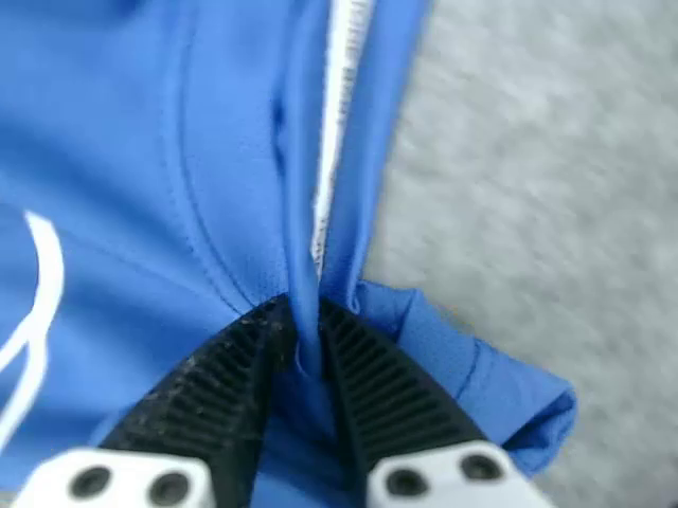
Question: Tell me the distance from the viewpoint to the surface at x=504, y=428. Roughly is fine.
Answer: Roughly 119 mm

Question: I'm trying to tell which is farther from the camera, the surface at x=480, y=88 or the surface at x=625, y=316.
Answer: The surface at x=625, y=316

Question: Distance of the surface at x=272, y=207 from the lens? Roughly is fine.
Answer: Roughly 112 mm

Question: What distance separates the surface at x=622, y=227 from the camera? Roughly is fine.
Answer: Roughly 121 mm

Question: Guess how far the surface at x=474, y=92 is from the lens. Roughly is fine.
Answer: Roughly 108 mm

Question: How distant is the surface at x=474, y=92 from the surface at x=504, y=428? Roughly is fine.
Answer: Roughly 81 mm

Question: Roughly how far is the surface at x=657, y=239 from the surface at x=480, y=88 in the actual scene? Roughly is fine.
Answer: Roughly 61 mm

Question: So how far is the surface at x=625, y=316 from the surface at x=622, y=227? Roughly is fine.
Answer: Roughly 26 mm

